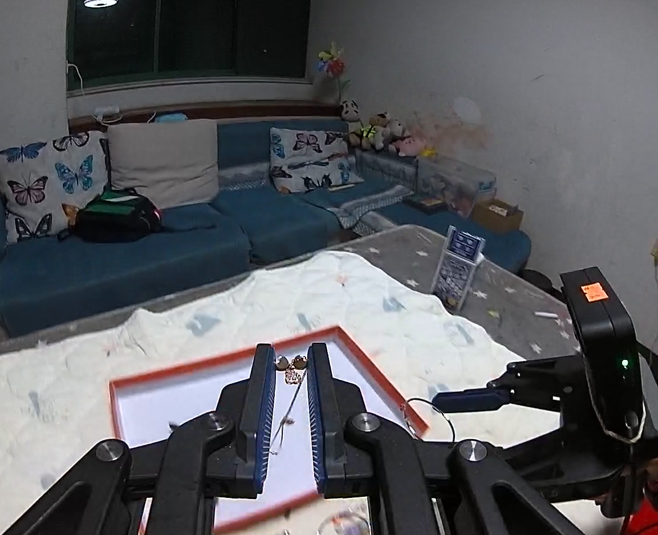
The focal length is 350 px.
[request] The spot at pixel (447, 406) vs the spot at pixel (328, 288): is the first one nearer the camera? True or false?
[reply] True.
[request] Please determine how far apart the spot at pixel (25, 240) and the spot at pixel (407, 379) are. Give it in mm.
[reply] 1676
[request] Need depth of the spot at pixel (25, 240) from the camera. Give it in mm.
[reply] 1161
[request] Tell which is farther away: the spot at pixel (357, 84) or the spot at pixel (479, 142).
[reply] spot at pixel (357, 84)
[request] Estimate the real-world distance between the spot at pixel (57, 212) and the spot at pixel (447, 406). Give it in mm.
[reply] 1717
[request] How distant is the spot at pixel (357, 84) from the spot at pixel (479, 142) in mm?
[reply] 1109
